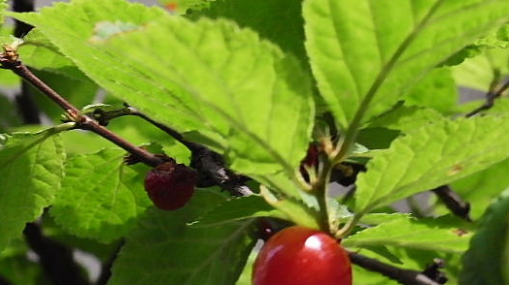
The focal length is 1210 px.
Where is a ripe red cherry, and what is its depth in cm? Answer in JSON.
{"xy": [302, 277], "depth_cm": 14.9}
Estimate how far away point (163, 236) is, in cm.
18.1
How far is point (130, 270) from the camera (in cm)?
17.7
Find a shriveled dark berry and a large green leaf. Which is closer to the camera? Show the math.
Shriveled dark berry: pixel (170, 185), depth ≈ 16.9 cm
Large green leaf: pixel (192, 76), depth ≈ 12.9 cm
Depths: 12.9 < 16.9
Closer: large green leaf
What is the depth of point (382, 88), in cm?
14.2
